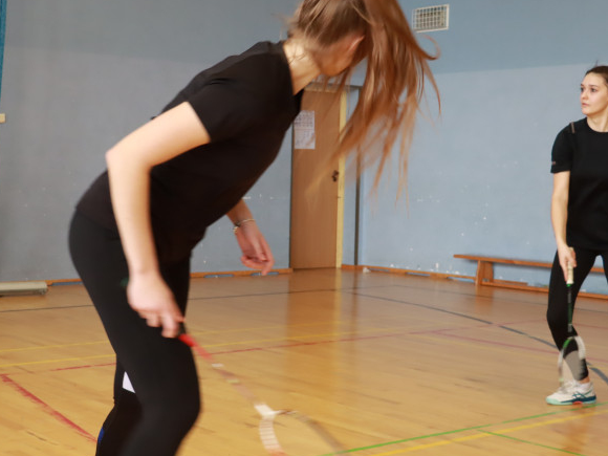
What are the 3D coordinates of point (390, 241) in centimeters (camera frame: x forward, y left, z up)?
(1263, -117, -19)

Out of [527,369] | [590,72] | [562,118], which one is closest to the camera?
[590,72]

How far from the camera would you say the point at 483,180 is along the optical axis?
11.6m

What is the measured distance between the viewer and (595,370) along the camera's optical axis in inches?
238

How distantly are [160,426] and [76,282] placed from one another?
852 centimetres

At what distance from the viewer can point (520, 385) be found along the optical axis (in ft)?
18.1

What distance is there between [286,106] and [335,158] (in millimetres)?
178

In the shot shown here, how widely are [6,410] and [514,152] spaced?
26.7 ft

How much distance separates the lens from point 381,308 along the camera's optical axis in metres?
8.74

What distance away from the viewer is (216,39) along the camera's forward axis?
11.2 meters

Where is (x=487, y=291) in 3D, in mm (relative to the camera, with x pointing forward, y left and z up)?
(10625, -2082, -729)

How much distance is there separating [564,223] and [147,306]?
3.54m

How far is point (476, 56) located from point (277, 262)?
3.57 m

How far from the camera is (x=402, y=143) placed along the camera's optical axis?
216 cm

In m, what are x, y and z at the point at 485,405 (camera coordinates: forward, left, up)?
(4.95, -0.97, -0.94)

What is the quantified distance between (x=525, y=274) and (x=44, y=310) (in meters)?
5.78

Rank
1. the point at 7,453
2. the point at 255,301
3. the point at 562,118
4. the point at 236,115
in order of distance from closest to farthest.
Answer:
the point at 236,115, the point at 7,453, the point at 255,301, the point at 562,118

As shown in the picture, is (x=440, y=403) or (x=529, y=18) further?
(x=529, y=18)

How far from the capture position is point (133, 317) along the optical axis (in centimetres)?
194

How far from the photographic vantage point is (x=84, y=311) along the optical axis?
7.94 metres

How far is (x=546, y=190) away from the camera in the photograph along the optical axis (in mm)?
10962

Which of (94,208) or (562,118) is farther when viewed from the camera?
(562,118)

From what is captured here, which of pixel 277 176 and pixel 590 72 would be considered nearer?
pixel 590 72
